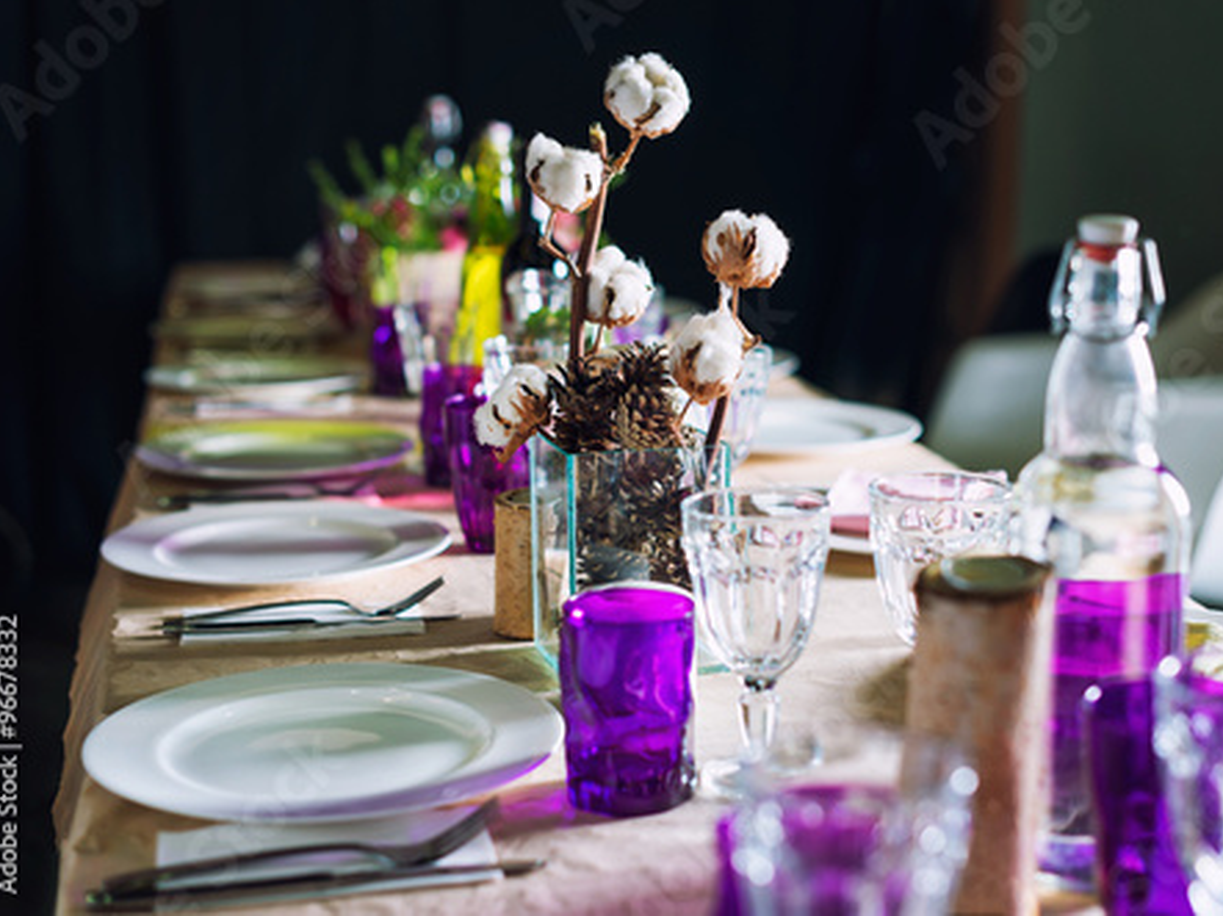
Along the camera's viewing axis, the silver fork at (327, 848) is 117cm out.
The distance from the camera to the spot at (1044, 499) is 118cm.
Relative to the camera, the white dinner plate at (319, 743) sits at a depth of 131cm.
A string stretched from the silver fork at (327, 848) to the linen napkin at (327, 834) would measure 3cm.
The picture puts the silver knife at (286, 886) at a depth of 115cm.
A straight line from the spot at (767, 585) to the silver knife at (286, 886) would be 30cm long.
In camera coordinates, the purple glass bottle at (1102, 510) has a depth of 117cm.
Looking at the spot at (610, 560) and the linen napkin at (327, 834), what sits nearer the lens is the linen napkin at (327, 834).
